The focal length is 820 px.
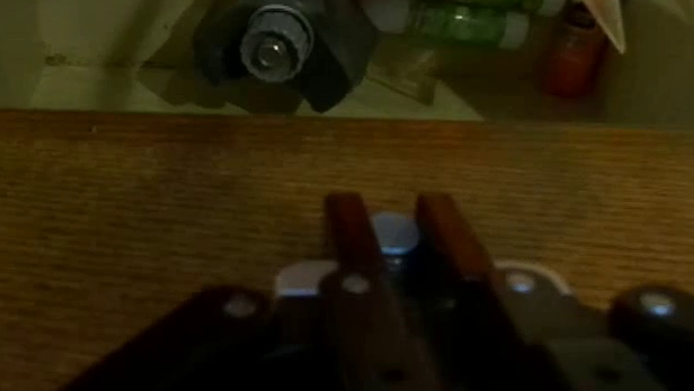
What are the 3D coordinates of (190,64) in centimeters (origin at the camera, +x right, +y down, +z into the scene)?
(-8.1, -6.8, 41.6)

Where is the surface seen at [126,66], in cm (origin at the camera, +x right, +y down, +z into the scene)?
(-11.5, -6.7, 41.3)

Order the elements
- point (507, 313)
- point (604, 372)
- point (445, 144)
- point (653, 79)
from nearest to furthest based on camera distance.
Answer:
point (604, 372) < point (507, 313) < point (445, 144) < point (653, 79)

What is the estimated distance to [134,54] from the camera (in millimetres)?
410

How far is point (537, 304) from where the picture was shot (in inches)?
5.02

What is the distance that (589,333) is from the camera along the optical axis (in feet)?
0.383

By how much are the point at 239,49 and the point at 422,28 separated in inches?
4.45

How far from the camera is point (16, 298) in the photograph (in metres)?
0.164

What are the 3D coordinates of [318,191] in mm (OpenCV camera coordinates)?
(-7, -1, 200)

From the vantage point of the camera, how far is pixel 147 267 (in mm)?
174

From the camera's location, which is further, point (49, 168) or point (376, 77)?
point (376, 77)

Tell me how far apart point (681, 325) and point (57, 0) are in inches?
13.53

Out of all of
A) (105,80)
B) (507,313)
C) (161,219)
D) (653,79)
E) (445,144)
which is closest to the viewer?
(507,313)

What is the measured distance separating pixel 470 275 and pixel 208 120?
0.342 ft

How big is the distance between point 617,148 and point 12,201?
0.155m

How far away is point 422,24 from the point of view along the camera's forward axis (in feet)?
1.300

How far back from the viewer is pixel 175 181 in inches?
7.79

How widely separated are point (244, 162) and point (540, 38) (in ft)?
0.803

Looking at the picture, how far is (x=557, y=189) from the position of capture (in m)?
0.209

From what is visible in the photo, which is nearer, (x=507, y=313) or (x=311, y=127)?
(x=507, y=313)

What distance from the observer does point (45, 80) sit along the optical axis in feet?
1.316

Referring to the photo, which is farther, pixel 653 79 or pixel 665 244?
pixel 653 79

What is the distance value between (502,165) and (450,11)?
0.195 metres
